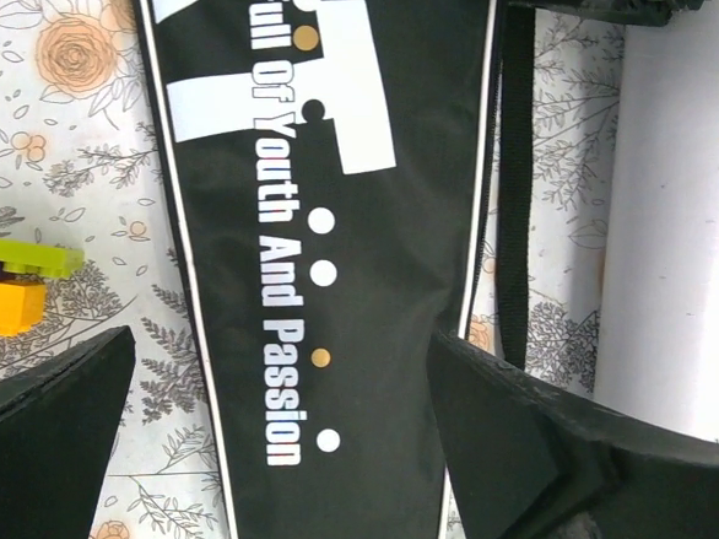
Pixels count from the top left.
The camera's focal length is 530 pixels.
### What is the remaining forward travel for the fingers to reach the bag at 324,79 (mm)?
146mm

### The bag at 324,79, relative to the gripper: left side or right side?
right

